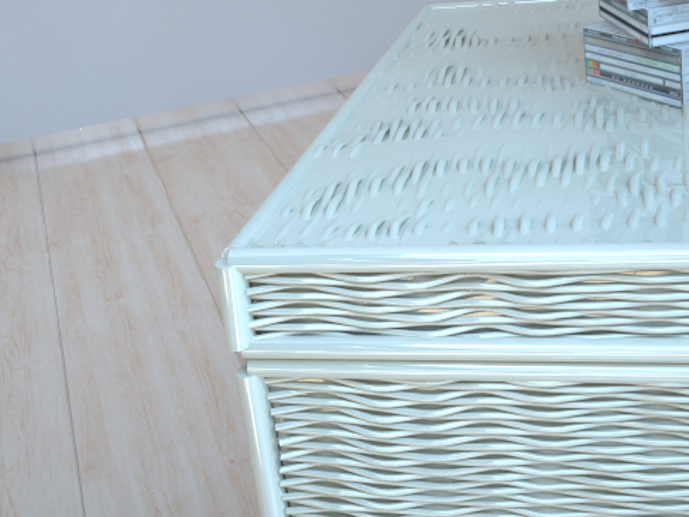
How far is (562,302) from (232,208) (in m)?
1.64

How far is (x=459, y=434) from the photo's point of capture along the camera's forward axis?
0.88 m

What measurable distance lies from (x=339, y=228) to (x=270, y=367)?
0.36 ft

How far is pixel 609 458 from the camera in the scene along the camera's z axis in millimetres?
862

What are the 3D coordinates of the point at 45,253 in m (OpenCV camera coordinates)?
(-0.56, -0.01, 2.32)

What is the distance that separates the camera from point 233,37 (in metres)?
2.94

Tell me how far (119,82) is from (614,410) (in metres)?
2.24

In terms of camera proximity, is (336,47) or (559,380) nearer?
(559,380)

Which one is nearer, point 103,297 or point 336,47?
point 103,297

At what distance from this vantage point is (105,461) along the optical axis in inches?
63.8

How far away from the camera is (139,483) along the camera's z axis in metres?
1.56

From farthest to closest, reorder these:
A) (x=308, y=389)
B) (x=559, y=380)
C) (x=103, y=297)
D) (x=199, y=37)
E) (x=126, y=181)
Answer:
1. (x=199, y=37)
2. (x=126, y=181)
3. (x=103, y=297)
4. (x=308, y=389)
5. (x=559, y=380)

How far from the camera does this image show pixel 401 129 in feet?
3.49

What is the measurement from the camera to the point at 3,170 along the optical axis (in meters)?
2.83

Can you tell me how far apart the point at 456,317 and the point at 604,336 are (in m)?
0.10

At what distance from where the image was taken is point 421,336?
85cm

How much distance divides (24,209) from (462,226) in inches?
72.8

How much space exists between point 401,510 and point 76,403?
947mm

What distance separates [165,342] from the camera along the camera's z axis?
1.91 m

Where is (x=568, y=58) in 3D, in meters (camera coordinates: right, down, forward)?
(0.22, -0.19, 1.22)

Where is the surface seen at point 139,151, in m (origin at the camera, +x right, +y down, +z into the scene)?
(-0.47, -0.24, 2.83)

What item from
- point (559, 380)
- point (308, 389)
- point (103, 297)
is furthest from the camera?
point (103, 297)
